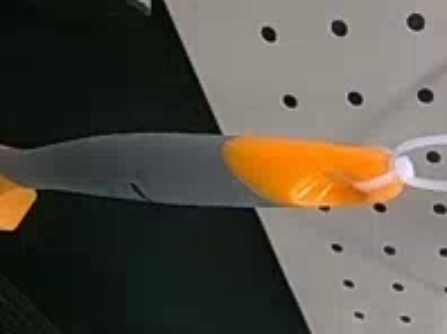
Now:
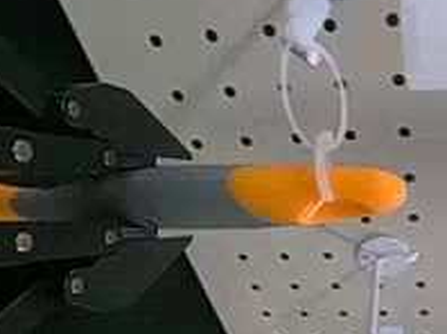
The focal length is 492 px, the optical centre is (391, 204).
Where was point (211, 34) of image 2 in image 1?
[354, 97]
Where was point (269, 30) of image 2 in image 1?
[425, 95]
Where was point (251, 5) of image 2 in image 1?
[408, 66]
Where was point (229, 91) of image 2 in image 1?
hidden
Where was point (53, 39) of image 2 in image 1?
[175, 89]
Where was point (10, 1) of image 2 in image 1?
[134, 50]
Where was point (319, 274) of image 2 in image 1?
out of view
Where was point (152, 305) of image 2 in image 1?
out of view
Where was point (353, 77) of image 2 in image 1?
out of view
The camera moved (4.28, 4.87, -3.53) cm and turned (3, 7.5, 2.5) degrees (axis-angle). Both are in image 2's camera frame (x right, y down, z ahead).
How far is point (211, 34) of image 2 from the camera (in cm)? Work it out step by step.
Same point in image 1: (354, 97)
Lens distortion: small
Without the rotation = (354, 97) rotated by (-3, -7.5, -2.5) degrees = (285, 125)
Disparity in y = 125 - 34 = 91 px
Pixels from centre = 125 - 204 = -79 px
Depth = (focal length * move down - pixels from centre * move ahead) / disparity = (492 * 4.87 - (-79) * (-3.53)) / 91 = (2396.04 - 278.87) / 91 = 2117.17 / 91 = 23.3 cm
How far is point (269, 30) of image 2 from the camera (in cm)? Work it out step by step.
Same point in image 1: (425, 95)
Lens distortion: small
Without the rotation = (425, 95) rotated by (-3, -7.5, -2.5) degrees = (356, 122)
Disparity in y = 122 - 30 = 92 px
Pixels from centre = 122 - 204 = -82 px
Depth = (focal length * move down - pixels from centre * move ahead) / disparity = (492 * 4.87 - (-82) * (-3.53)) / 92 = (2396.04 - 289.46) / 92 = 2106.58 / 92 = 22.9 cm
